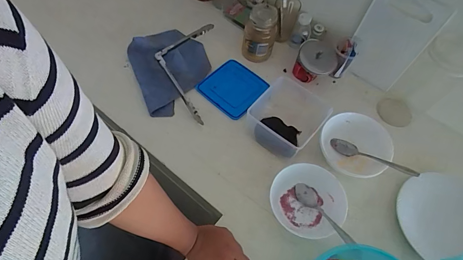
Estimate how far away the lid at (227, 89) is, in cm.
73.6
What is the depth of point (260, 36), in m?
0.71
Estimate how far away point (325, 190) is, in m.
0.57
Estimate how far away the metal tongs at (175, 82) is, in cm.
73.9
